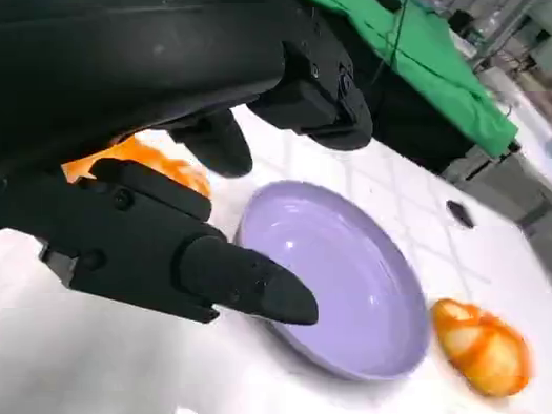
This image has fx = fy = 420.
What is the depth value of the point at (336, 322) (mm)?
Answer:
That's 345 millimetres.
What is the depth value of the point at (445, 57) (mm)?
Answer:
That's 926 millimetres.
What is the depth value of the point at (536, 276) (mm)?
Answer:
That's 660 millimetres.
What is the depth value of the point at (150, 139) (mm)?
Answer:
That's 373 millimetres.
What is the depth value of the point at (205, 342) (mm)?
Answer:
That's 274 millimetres.
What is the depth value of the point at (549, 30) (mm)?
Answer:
That's 1090 millimetres.
